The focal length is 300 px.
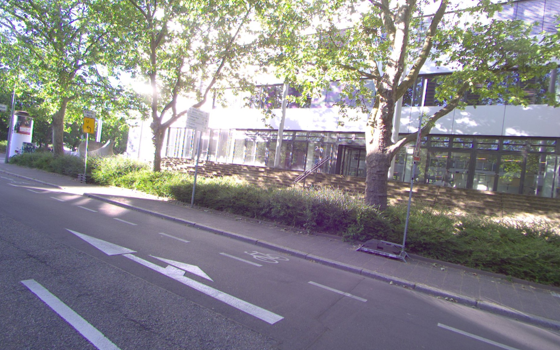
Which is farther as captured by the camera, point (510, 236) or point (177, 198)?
point (177, 198)

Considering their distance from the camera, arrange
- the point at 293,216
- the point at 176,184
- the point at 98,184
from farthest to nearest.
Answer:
the point at 98,184 > the point at 176,184 > the point at 293,216

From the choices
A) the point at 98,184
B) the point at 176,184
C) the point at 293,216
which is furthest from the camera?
the point at 98,184

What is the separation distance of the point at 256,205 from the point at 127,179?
23.7 feet

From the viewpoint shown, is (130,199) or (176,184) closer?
(130,199)

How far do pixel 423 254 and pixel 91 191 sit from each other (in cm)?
1262

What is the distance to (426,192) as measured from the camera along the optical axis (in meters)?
14.7

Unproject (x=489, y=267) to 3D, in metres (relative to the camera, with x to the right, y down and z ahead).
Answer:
(4.66, 1.99, 6.67)

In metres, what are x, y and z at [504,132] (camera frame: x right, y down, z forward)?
(12.70, -2.32, 17.06)

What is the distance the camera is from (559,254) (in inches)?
252

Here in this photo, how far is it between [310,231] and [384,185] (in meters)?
2.45

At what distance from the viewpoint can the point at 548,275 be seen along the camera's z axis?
6110 mm

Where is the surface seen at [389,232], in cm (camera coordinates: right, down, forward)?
(285, 143, 781)

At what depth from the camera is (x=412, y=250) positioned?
299 inches

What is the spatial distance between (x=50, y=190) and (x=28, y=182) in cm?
361

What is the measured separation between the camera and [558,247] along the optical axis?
685cm

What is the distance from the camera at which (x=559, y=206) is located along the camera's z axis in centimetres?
1204

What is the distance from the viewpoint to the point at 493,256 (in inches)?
260

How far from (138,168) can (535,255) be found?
1599 centimetres

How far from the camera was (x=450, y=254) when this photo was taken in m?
7.09

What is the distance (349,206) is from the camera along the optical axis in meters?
9.22

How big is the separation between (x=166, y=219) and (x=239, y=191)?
2.88 metres

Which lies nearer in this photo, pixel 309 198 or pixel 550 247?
pixel 550 247
